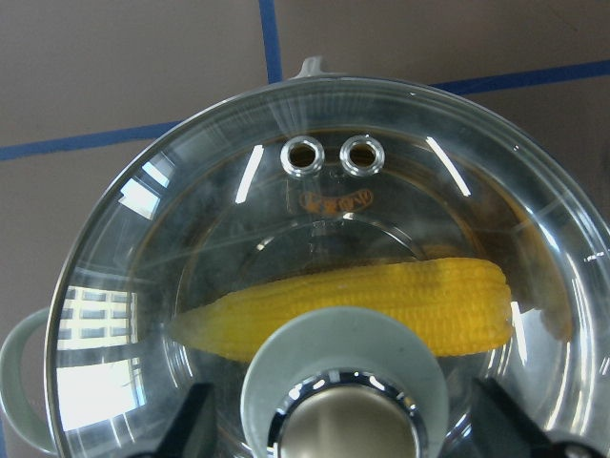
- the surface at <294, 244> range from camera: 256 mm
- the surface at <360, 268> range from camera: 236 mm
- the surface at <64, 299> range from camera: 178 mm
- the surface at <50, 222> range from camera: 317 mm
